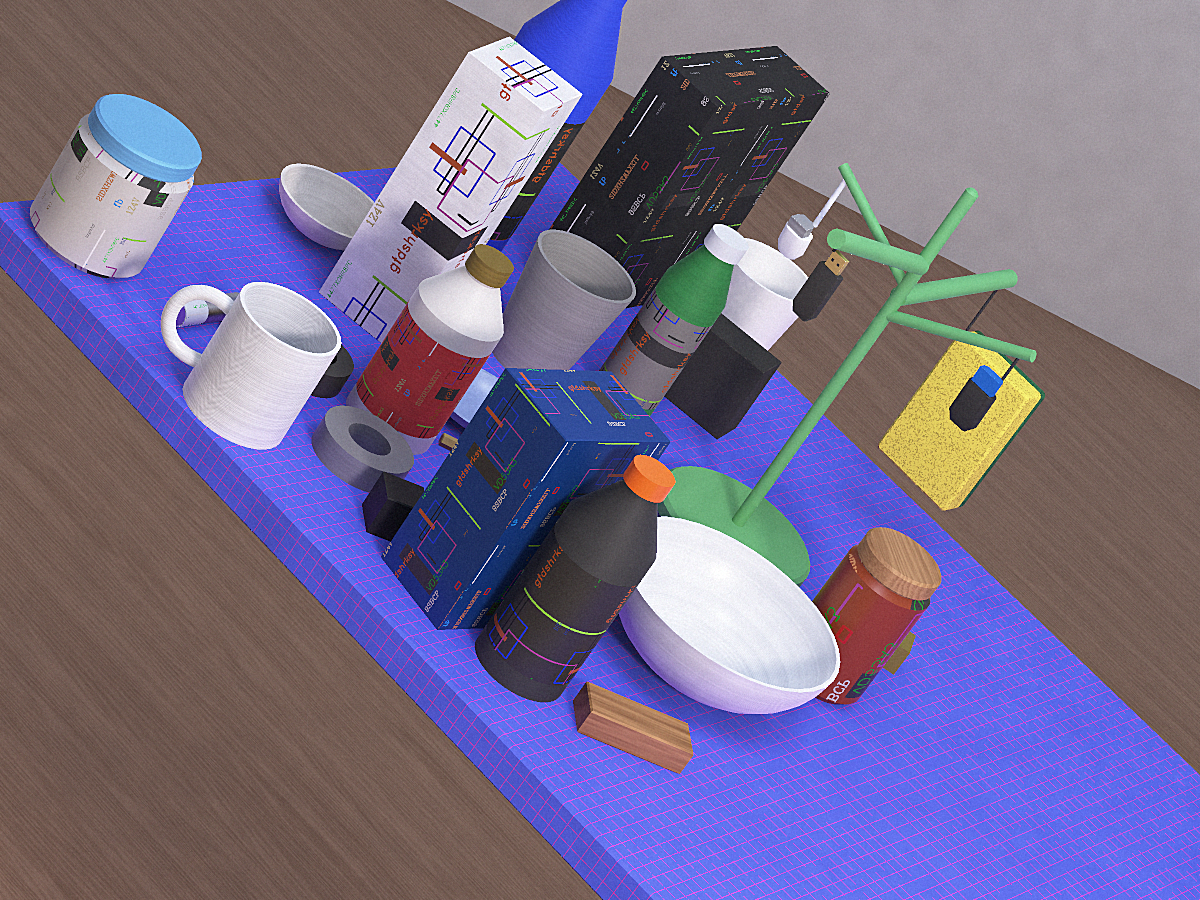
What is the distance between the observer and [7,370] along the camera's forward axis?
4.211 meters

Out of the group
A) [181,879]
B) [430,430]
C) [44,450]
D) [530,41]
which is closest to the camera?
[430,430]

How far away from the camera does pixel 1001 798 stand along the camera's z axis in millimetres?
2687

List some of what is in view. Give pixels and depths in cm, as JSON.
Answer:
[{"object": "bottle", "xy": [575, 584], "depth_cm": 241.0}, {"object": "plug", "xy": [795, 236], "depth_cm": 270.5}]

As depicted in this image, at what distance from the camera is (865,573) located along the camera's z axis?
8.583ft

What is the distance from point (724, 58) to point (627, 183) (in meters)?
0.125

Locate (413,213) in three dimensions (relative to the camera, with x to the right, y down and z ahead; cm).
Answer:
(-12.9, -16.4, 268.7)

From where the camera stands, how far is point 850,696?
2.656 metres

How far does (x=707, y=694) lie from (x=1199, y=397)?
3624mm

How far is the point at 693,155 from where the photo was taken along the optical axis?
9.399 feet

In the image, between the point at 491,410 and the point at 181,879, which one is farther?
the point at 181,879

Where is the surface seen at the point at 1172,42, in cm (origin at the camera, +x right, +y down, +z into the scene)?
(84.8, -60.4, 574.6)

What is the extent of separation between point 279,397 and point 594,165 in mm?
485

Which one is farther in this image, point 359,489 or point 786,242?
point 786,242

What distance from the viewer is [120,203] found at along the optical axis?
8.350 ft

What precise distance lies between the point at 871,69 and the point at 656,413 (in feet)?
9.693

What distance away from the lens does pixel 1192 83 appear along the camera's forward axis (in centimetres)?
578.2

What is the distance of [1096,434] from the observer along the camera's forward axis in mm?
5697
